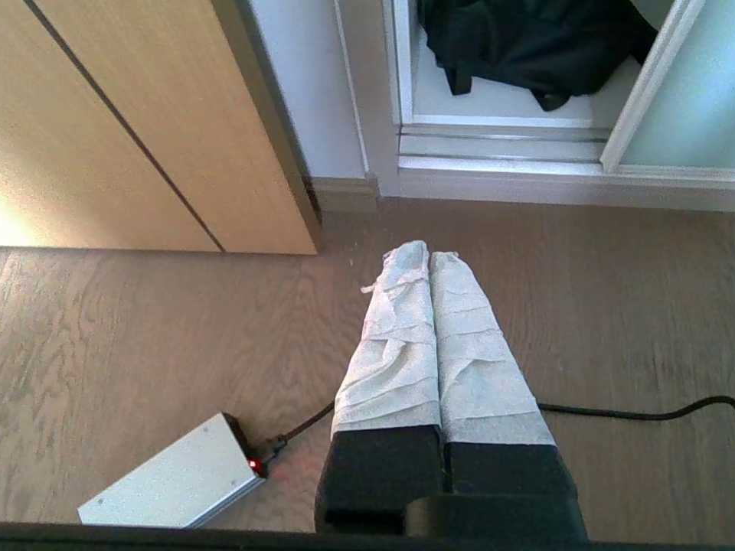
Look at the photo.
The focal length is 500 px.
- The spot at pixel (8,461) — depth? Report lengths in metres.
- Approx. 0.726 m
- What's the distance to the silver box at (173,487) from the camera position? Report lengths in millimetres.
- Approx. 634 mm
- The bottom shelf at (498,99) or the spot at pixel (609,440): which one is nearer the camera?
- The spot at pixel (609,440)
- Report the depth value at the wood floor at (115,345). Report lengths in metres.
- Approx. 0.791 m
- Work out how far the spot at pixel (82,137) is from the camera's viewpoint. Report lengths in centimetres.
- Approx. 57.0 cm
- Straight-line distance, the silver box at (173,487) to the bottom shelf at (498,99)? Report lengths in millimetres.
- Approx. 764 mm
